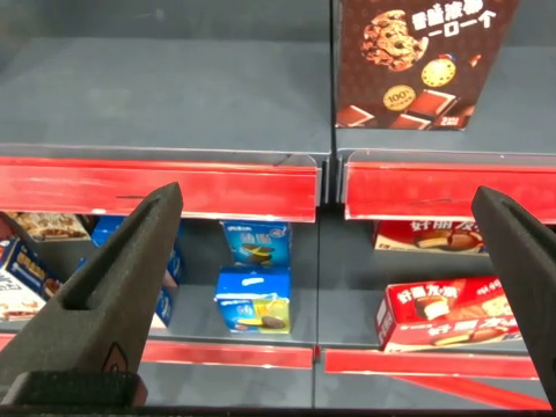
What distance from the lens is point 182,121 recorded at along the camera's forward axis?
284mm

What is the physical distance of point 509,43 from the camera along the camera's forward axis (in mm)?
325

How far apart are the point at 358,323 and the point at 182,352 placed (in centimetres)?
29.0

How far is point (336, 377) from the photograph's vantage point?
0.728 metres

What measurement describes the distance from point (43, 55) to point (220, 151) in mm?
213

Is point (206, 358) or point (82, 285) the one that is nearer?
point (82, 285)

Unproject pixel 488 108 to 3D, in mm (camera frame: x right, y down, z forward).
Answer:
(160, -76, 277)

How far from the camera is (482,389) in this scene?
0.728 meters

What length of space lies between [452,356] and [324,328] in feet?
0.682

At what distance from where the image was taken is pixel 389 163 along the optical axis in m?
0.249

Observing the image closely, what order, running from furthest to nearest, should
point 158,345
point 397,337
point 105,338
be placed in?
point 158,345
point 397,337
point 105,338

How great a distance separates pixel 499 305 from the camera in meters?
0.503

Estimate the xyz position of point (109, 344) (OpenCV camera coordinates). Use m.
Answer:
(-0.034, 0.027, 0.078)

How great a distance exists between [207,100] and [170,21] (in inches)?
5.24

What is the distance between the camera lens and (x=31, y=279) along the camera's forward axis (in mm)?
563

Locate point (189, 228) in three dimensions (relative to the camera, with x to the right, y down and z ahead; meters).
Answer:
(-0.167, 0.038, 0.730)

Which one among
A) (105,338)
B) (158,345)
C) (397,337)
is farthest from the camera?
(158,345)

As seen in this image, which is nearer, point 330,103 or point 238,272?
point 330,103

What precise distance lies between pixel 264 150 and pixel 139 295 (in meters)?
0.180

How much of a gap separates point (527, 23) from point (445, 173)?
0.202 meters

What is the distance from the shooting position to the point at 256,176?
257 millimetres

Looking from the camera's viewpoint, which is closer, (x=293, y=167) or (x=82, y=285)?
(x=82, y=285)

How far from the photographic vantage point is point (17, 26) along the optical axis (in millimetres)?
380
